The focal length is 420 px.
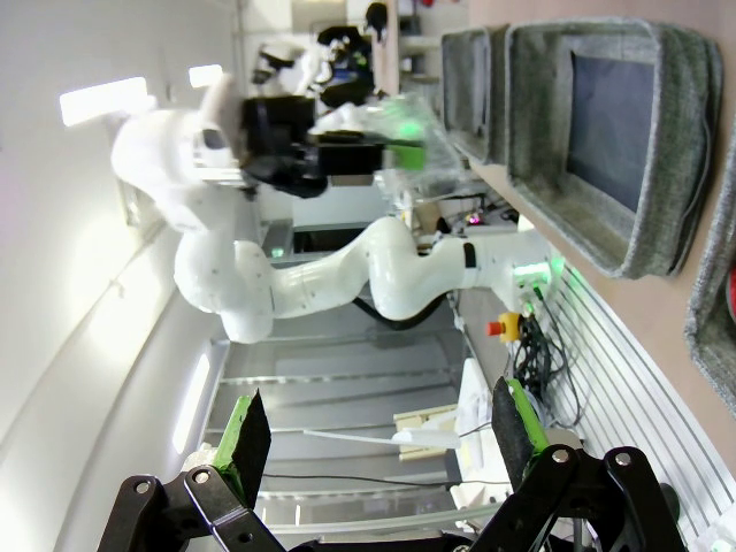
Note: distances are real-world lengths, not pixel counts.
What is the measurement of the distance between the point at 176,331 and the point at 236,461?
120.06 inches

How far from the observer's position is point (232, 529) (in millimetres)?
76

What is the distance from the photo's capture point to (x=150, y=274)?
2495 mm

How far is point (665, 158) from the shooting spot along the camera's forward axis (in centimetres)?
24.9

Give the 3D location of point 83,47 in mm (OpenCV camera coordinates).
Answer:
(-1572, -1339, 1704)

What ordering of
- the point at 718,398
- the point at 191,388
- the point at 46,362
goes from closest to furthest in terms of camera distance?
the point at 718,398 < the point at 46,362 < the point at 191,388

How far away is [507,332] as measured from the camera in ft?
3.361

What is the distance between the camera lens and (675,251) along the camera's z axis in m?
0.293

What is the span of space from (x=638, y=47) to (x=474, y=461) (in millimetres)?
1094

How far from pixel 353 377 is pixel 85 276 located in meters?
2.669

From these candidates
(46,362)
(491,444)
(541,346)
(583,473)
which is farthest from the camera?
(46,362)

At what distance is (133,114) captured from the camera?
2.277 m

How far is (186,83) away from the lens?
325.1 cm

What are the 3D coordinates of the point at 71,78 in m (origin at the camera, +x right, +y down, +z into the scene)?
(-1.540, -1.097, 1.642)

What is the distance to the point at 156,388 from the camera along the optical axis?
7.949 ft

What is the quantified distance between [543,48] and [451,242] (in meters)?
0.485

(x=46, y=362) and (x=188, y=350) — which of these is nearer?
(x=46, y=362)

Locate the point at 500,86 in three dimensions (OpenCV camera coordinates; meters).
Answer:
(0.196, -0.287, 0.537)

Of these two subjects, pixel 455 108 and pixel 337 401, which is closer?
pixel 455 108

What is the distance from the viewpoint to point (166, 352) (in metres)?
2.649

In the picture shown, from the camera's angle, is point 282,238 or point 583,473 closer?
point 583,473

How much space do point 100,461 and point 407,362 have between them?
304.7cm

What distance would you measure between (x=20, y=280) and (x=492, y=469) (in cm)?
186.0
